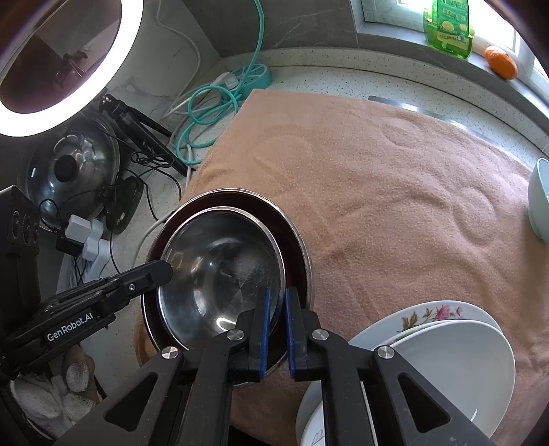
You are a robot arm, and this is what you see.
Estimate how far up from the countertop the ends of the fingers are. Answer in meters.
0.057

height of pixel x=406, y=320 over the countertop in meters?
0.025

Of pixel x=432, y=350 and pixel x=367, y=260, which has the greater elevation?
pixel x=432, y=350

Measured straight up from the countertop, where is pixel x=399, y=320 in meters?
0.025

